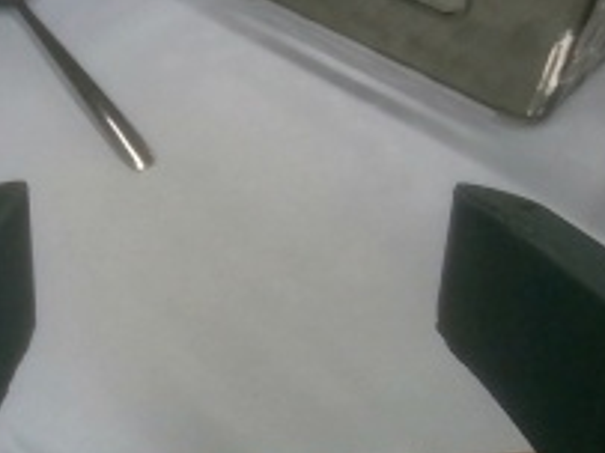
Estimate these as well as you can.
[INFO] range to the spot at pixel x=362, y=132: 9.7 in.
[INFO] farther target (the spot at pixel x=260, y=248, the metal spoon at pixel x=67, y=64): The metal spoon at pixel x=67, y=64.
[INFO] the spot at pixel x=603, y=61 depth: 10.4 in.
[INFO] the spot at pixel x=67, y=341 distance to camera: 7.4 in.
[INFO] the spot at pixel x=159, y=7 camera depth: 11.6 in.
